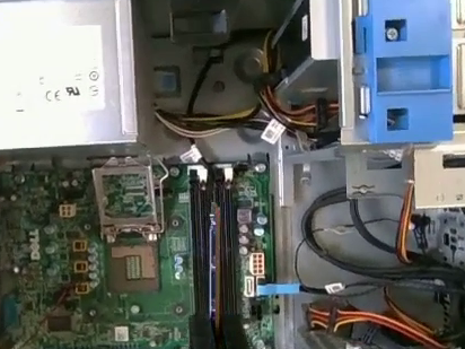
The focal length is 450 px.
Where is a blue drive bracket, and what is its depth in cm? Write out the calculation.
Pixel: (403, 35)
Opposite edges: (355, 59), (450, 57)
Span in pixels = √((450 − 355)² + (59 − 57)²) = 95 px
True span ≈ 4.5 cm
Distance from the camera = focal length × true span ÷ span in pixels = 450 × 4.5 ÷ 95 = 21.3 cm
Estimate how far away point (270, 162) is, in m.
0.38
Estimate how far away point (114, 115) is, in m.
0.23
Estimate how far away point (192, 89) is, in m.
0.38
